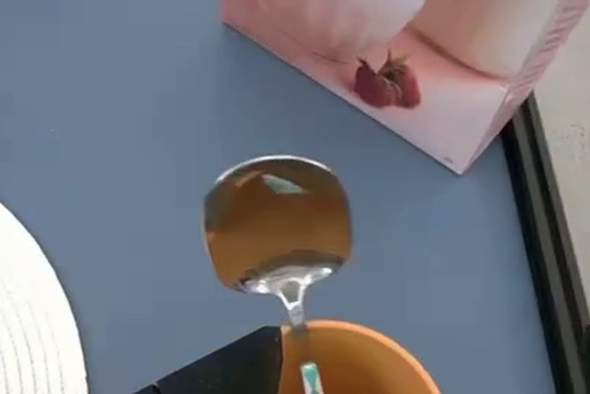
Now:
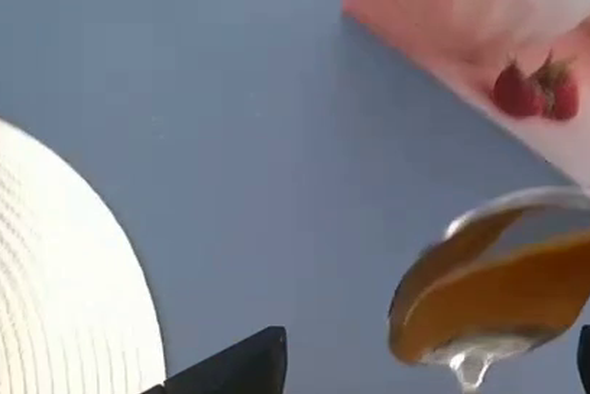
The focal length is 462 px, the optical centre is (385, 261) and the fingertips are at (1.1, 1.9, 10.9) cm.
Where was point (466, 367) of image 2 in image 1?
[287, 292]
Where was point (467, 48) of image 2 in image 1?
[327, 51]
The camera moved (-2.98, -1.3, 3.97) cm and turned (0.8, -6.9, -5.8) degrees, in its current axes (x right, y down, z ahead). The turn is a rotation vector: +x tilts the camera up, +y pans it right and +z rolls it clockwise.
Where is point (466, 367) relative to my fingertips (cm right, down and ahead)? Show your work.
Same point in image 1: (287, 292)
Lens distortion: small
Without the rotation = (287, 292) rotated by (-0.8, 6.9, 5.8) degrees = (341, 291)
Parallax in x = 341 - 466 = -125 px
Pixels from centre = 341 - 385 = -44 px
Depth = (focal length * move right - pixels from centre * move ahead) / parallax = (462 * (-2.98) - (-44) * 3.97) / (-125) = (-1376.76 - (-174.68)) / (-125) = -1202.08 / (-125) = 9.6 cm
Right of the camera = (x - centre x) * depth / focal length = (466 - 385) * 9.6 / 462 = 1.7 cm
Down from the camera = (y - centre y) * depth / focal length = (367 - 261) * 9.6 / 462 = 2.2 cm
Offset = (right, down, depth) - fingertips = (1.7, 2.2, 9.6) - (1.1, 1.9, 10.9) = (0.6, 0.3, -1.3) cm
Would the fingertips close on that exact spot? yes
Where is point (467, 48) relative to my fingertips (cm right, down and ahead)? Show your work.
Same point in image 1: (327, 51)
Lens distortion: small
Without the rotation = (327, 51) rotated by (-0.8, 6.9, 5.8) degrees = (404, 58)
Parallax in x = 404 - 467 = -63 px
Pixels from centre = 404 - 385 = 19 px
Depth = (focal length * move right - pixels from centre * move ahead) / parallax = (462 * (-2.98) - 19 * 3.97) / (-63) = (-1376.76 - 75.43) / (-63) = -1452.19 / (-63) = 23.1 cm
Right of the camera = (x - centre x) * depth / focal length = (467 - 385) * 23.1 / 462 = 4.1 cm
Down from the camera = (y - centre y) * depth / focal length = (48 - 261) * 23.1 / 462 = -10.7 cm
Offset = (right, down, depth) - fingertips = (4.1, -10.7, 23.1) - (1.1, 1.9, 10.9) = (3.0, -12.6, 12.2) cm
Would the fingertips close on that exact spot? no
